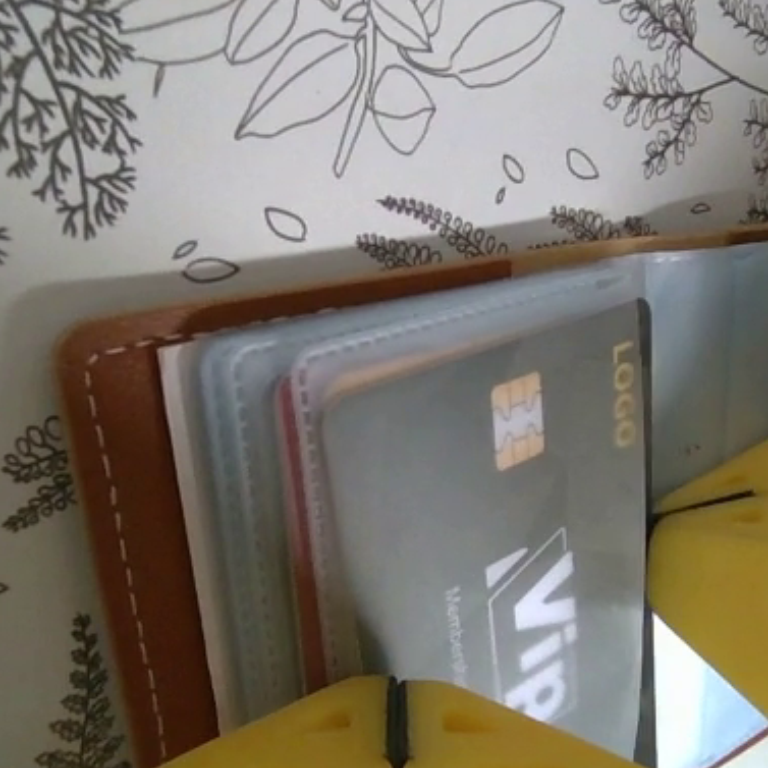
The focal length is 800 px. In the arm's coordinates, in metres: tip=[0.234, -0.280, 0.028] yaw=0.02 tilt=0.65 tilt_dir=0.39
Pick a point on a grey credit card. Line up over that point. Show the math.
Grey credit card: at (485, 530)
Where the gripper would land: (329, 667)
Gap right in the image ≈ 0.015 m
Gap up in the image ≈ 0.020 m
Image right, in the arm's axes = (cos(yaw), sin(yaw)) = (cos(0.02), sin(0.02)) = (1.000, 0.020)
Image up, in the arm's axes = (-sin(yaw), cos(yaw)) = (-0.020, 1.000)
Move = gap right * image right + gap up * image up = 0.015 * (1.000, 0.020) + 0.020 * (-0.020, 1.000) = (0.015, 0.020) m
New position = tip + move = (0.234, -0.280) + (0.015, 0.020) = (0.249, -0.260) m
Distance to move = sqrt(0.015^2 + 0.020^2) = 0.025 m
Lined up to begin with (within 0.02 m)? 0.025 >= 0.02, so no
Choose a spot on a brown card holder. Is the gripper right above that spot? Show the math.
Brown card holder: at (108, 530)
Where the gripper would land: (329, 667)
Gap right in the image ≈ -0.027 m
Gap up in the image ≈ 0.027 m
Image right, in the arm's axes = (cos(yaw), sin(yaw)) = (cos(0.02), sin(0.02)) = (1.000, 0.020)
Image up, in the arm's axes = (-sin(yaw), cos(yaw)) = (-0.020, 1.000)
Move = gap right * image right + gap up * image up = -0.027 * (1.000, 0.020) + 0.027 * (-0.020, 1.000) = (-0.028, 0.026) m
New position = tip + move = (0.234, -0.280) + (-0.028, 0.026) = (0.206, -0.254) m
Distance to move = sqrt((-0.028)^2 + 0.026^2) = 0.038 m
Lined up (within 0.02 m)? 0.038 >= 0.02, so no
